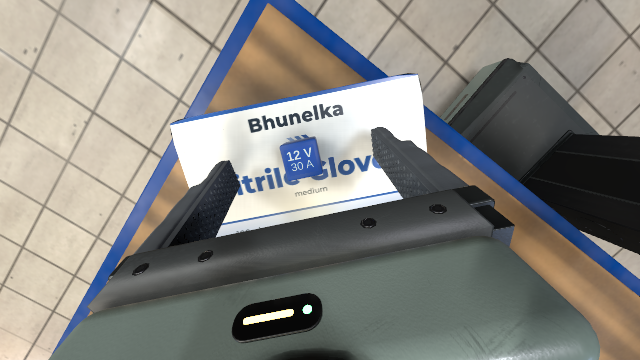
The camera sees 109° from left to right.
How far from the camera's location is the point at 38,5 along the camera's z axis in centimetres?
103.0

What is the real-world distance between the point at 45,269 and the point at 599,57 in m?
3.119

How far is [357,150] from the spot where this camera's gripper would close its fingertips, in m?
0.050

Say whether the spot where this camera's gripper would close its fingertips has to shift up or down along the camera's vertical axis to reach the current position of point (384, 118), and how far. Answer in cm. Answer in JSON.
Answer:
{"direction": "up", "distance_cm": 3.4}

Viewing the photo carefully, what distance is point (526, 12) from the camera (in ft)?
3.484

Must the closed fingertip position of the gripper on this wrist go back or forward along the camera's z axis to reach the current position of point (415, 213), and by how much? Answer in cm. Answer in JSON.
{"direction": "back", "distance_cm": 11.6}

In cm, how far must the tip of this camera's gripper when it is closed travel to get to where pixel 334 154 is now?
3.2

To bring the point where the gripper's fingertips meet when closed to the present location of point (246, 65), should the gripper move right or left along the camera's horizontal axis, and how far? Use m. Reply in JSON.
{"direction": "left", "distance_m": 0.064}

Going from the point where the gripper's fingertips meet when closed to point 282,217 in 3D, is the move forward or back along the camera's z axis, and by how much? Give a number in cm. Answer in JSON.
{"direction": "forward", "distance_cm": 3.0}

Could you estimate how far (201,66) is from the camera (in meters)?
1.097

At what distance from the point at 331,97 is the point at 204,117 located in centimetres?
10.7

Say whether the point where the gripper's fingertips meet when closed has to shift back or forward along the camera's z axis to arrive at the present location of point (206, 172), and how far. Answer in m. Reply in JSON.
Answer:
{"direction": "forward", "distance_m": 0.020}

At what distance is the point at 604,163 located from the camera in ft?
2.470

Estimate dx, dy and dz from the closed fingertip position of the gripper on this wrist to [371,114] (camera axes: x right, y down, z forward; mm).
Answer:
(56, -38, 10)

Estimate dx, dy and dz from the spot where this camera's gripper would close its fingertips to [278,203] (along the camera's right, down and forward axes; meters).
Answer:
(-0.024, 0.039, 0.027)

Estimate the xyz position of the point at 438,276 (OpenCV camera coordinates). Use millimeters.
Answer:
(25, 20, 49)

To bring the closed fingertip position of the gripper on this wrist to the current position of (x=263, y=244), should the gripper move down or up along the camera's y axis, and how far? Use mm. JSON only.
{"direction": "down", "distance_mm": 37}

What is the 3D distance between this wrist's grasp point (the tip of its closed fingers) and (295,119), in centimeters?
3.6

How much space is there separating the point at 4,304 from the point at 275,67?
2.324m

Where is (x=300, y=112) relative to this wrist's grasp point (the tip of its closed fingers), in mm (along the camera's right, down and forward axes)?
(-3, -39, 9)
